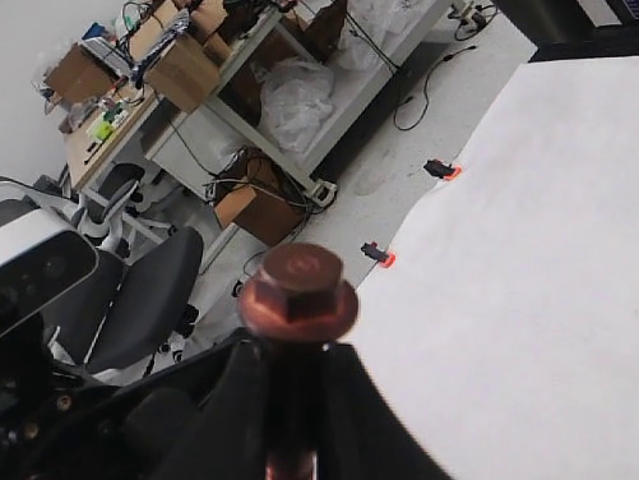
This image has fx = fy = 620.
From the lens, the copper bolt at (296, 291) is about 0.09 metres away.
distance from the office chair at (139, 299) to the copper bolt at (296, 291) is roughly 2.15 metres
The white-covered worktop at (540, 299) has a depth from the camera of 0.56 metres.
The spot at (399, 98) lies at roughly 2.80 metres from the camera.
As the crow flies, the white-covered worktop at (540, 299) to the spot at (117, 121) is 2.71 metres.
The range from the camera to the office chair at (139, 299) is 2.14 metres.
